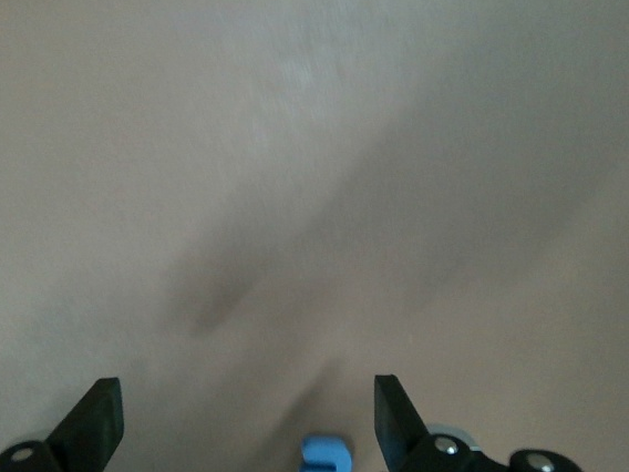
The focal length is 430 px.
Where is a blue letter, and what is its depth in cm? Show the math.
Position in the image: (323, 463)
Endpoints: (302, 463), (351, 463)
Span in pixels = 351 - 302 = 49 px
Physical span ~ 2.4 cm
Depth = focal length * physical span / span in pixels = 430 * 2.4 / 49 = 21.1 cm
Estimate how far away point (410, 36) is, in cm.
20.4
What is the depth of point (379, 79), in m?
0.204
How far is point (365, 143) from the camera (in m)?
0.205
